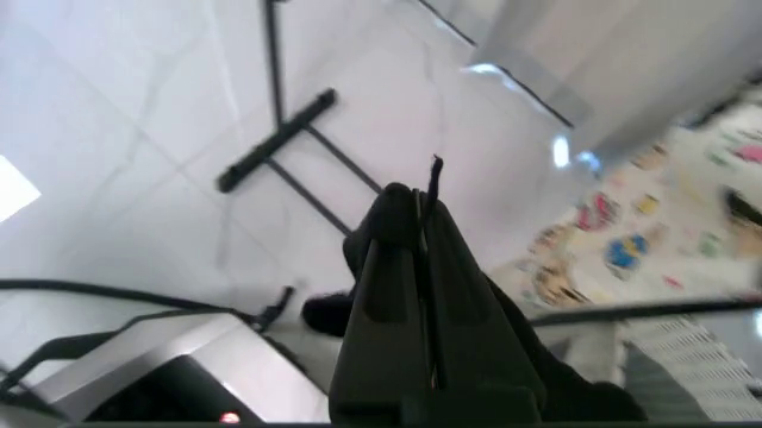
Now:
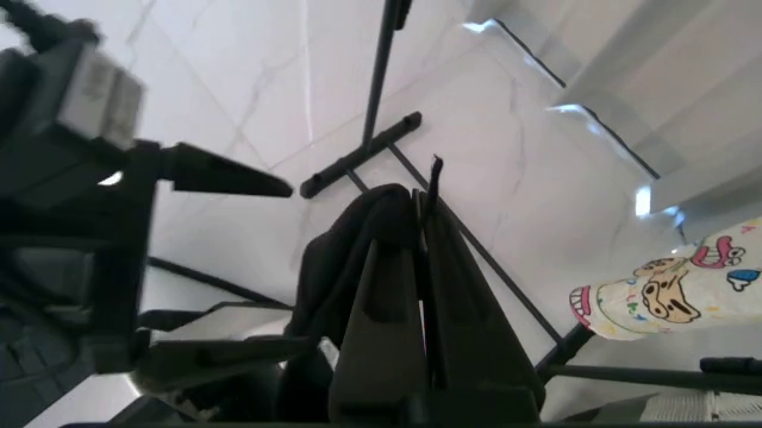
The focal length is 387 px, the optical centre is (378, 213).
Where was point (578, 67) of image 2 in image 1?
[484, 25]
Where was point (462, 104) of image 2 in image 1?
[377, 75]
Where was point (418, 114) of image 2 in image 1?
[331, 90]
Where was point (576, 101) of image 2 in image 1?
[489, 60]
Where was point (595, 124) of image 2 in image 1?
[510, 81]
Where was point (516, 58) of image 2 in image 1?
[425, 23]
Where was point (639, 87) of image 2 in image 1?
[543, 40]
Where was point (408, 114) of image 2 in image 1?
[321, 91]
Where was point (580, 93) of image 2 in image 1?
[491, 51]
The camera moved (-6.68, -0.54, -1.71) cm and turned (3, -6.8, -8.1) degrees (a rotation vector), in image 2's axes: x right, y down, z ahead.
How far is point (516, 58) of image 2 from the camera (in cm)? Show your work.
Same point in image 1: (425, 23)
Lens distortion: small
With the camera's turn undone = (425, 23) rotated by (-3, 6.8, 8.1) degrees = (496, 55)
Shift in x = 496 - 516 = -20 px
Pixels from centre = 496 - 378 = 118 px
Depth = (focal length * move right - pixels from centre * move ahead) / shift = (387 * (-6.68) - 118 * (-1.71)) / (-20) = (-2585.16 - (-201.78)) / (-20) = -2383.38 / (-20) = 119.2 cm
